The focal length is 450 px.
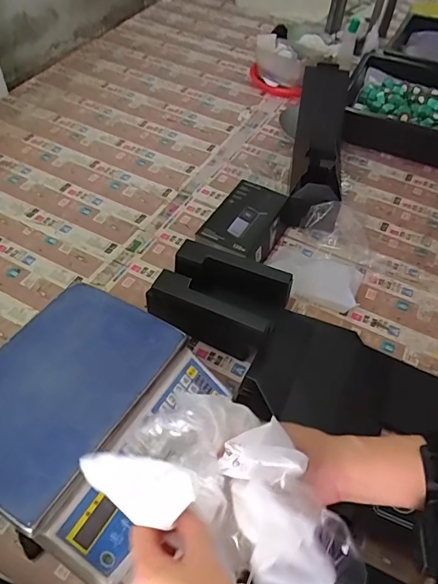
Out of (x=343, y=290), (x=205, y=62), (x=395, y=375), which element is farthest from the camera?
(x=205, y=62)

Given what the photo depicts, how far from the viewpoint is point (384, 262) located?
84.8cm

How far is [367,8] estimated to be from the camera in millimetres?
1779

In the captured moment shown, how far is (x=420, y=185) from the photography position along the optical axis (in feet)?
3.36

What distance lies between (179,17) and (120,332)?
4.612ft

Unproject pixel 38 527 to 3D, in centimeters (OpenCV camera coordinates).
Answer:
(-17.8, 23.2, 43.9)

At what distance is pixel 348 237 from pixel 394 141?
0.34 metres

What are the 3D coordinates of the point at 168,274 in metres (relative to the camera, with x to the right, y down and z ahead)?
(-0.075, -0.025, 0.662)

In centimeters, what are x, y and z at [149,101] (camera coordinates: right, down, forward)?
(-18.9, -51.3, 120.0)

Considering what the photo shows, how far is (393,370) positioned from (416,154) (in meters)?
0.62

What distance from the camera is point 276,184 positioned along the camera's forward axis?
3.187 ft

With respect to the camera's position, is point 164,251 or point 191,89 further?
point 191,89

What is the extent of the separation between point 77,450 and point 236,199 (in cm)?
53.1

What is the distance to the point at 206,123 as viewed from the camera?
1.15 meters

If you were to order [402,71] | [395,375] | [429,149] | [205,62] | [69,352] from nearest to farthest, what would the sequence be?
[69,352], [395,375], [429,149], [402,71], [205,62]

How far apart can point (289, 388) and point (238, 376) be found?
79mm

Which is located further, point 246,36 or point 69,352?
point 246,36

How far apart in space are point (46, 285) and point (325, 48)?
109.4 cm

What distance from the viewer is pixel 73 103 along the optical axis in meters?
1.17

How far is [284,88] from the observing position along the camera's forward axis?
4.073 ft

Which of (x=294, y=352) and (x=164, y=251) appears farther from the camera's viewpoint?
(x=164, y=251)

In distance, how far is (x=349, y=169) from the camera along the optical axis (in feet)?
3.42

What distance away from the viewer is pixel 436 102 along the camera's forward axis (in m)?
1.14
